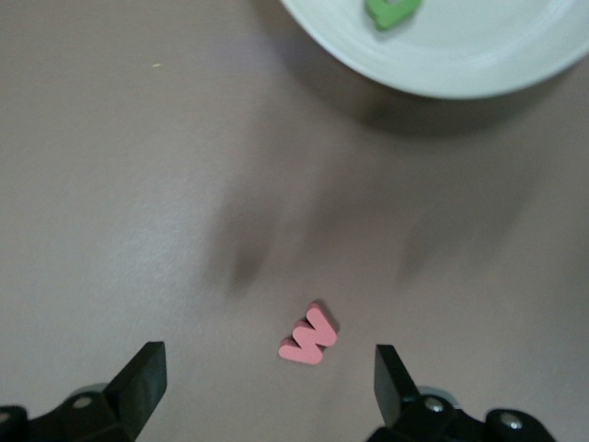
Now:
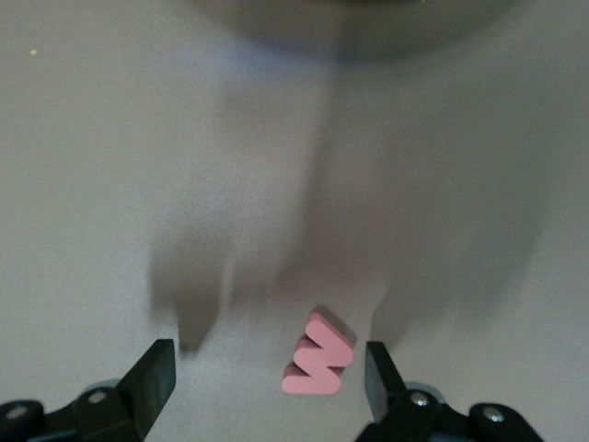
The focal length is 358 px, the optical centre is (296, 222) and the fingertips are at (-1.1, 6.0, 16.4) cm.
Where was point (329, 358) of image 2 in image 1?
[318, 337]
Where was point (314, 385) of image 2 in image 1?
[302, 355]
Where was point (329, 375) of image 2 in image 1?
[315, 350]
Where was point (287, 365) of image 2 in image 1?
[285, 337]
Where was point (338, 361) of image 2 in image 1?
[324, 341]
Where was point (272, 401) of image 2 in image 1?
[268, 361]
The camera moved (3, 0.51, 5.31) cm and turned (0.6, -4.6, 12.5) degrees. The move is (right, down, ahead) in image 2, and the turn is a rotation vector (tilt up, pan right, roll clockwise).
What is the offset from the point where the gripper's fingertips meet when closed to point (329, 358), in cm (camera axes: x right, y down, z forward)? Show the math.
Same point in image 1: (318, 337)
Lens distortion: small
Corrected for the turn = (318, 337) rotated by (-0.6, 4.6, -12.5) degrees = (372, 332)
Parallax in x = 372 - 329 = 43 px
Pixels from centre = 372 - 296 = 76 px
Depth = (focal length × move right - pixels from centre × move ahead) / parallax = (358 × 3 - 76 × 5.31) / 43 = (1074 - 403.56) / 43 = 670.44 / 43 = 15.6 cm
Right of the camera = (x - centre x) × depth / focal length = (329 - 296) × 15.6 / 358 = 1.4 cm
Down from the camera = (y - centre y) × depth / focal length = (358 - 222) × 15.6 / 358 = 5.9 cm
From the fingertips = (right, down, depth) - fingertips = (1.4, 5.9, 15.6) - (-1.1, 6.0, 16.4) = (2.5, -0.1, -0.8) cm
Would the fingertips close on that exact spot? maybe
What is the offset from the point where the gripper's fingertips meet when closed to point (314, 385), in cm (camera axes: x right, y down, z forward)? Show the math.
Same point in image 1: (302, 355)
Lens distortion: small
Corrected for the turn = (302, 355) rotated by (-0.6, 4.6, -12.5) degrees = (360, 353)
Parallax in x = 360 - 314 = 46 px
Pixels from centre = 360 - 296 = 64 px
Depth = (focal length × move right - pixels from centre × move ahead) / parallax = (358 × 3 - 64 × 5.31) / 46 = (1074 - 339.84) / 46 = 734.16 / 46 = 16.0 cm
Right of the camera = (x - centre x) × depth / focal length = (314 - 296) × 16.0 / 358 = 0.8 cm
Down from the camera = (y - centre y) × depth / focal length = (385 - 222) × 16.0 / 358 = 7.3 cm
From the fingertips = (right, down, depth) - fingertips = (0.8, 7.3, 16.0) - (-1.1, 6.0, 16.4) = (1.9, 1.3, -0.4) cm
Would the fingertips close on that exact spot? maybe
